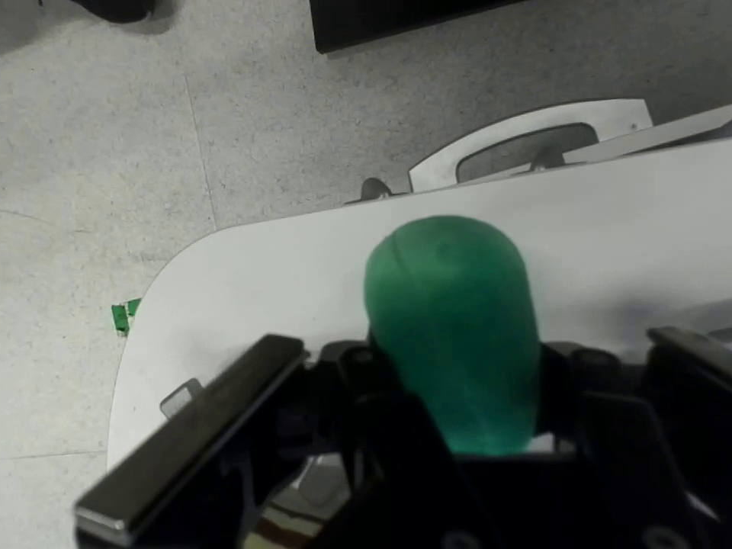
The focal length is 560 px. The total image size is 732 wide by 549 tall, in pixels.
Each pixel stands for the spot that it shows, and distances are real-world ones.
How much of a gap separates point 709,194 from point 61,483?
0.995 meters

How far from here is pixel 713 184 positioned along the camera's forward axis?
0.201 metres

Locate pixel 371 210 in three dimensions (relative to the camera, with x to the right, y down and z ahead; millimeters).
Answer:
(2, -27, 235)

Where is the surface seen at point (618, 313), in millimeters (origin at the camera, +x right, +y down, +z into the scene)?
(92, 14, 211)

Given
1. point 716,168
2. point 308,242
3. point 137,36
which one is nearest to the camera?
point 716,168

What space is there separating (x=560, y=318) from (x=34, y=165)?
87.2 cm

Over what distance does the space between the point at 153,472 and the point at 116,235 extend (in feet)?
2.651

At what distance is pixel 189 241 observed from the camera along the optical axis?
2.568ft

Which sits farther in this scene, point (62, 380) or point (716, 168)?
point (62, 380)

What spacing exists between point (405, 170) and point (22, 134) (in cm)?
60.3

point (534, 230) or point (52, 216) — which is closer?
point (534, 230)

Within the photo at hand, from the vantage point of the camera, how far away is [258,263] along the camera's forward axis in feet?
0.816

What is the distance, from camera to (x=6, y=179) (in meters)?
0.853

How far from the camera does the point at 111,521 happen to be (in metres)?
0.074

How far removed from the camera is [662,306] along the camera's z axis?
20.8 centimetres

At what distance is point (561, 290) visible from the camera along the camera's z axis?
0.217 meters

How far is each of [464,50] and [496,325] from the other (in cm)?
57.8

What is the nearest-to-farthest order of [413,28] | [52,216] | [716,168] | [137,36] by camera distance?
[716,168] → [413,28] → [137,36] → [52,216]

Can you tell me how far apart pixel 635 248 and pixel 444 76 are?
500 millimetres

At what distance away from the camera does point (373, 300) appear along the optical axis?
0.499 feet

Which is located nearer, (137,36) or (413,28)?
(413,28)

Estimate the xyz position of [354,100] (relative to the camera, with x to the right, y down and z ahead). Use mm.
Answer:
(-15, -215, 692)

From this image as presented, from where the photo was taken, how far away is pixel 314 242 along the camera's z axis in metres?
0.242
